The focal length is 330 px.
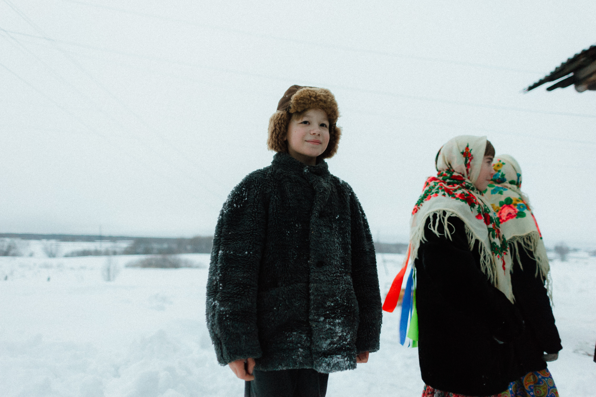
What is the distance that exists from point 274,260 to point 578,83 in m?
4.67

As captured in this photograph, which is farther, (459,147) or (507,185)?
(507,185)

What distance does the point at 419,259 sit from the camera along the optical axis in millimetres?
1583

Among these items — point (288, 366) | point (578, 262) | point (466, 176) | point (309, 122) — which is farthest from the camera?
point (578, 262)

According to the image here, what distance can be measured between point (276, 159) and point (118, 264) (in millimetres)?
18603

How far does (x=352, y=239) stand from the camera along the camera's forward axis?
4.88 ft

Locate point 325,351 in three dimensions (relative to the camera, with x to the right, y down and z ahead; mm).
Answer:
(96, 541, 1163)

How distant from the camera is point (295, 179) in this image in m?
1.38

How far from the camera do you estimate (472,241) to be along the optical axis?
59.1 inches

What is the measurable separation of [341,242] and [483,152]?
1.00 meters

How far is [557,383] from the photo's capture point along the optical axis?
9.30ft

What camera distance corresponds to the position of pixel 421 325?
5.10 feet

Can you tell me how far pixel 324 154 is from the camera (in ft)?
5.52

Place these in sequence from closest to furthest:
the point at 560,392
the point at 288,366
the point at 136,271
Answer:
the point at 288,366 < the point at 560,392 < the point at 136,271

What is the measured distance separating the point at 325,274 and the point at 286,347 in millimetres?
292

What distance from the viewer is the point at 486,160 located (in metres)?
1.81

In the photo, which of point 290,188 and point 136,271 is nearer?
point 290,188

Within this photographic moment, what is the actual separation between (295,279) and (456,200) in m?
0.88

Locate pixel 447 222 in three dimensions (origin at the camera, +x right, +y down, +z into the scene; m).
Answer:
(0.67, 0.11, 1.48)

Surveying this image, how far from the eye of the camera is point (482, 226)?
5.21ft

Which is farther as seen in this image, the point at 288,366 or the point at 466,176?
the point at 466,176

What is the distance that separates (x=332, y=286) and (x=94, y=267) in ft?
63.1

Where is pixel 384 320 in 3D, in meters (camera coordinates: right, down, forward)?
(1.40, 1.98, 5.33)
